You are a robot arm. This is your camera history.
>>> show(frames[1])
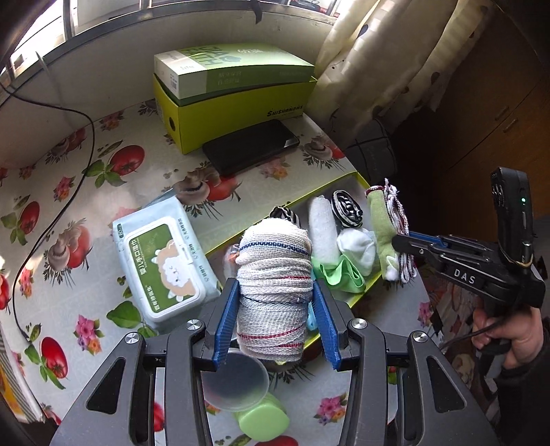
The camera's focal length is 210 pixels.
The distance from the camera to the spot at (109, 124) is 292 mm.
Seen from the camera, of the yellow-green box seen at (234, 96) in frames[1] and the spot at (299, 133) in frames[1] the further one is the spot at (299, 133) in frames[1].
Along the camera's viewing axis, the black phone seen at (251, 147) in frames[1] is 331 mm out.
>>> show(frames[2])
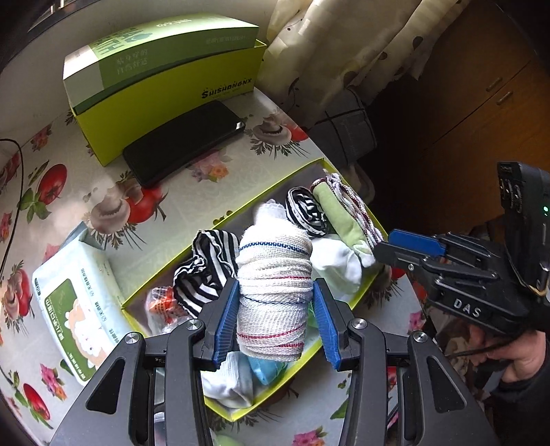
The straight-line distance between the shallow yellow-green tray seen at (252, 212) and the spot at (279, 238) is 107 mm.
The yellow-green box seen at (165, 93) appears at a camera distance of 191 mm.
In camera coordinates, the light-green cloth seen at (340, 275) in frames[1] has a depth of 246 mm.
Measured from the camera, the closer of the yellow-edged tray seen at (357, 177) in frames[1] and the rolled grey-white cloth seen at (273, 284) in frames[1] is the rolled grey-white cloth.
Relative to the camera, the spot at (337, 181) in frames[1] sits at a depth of 324 mm.
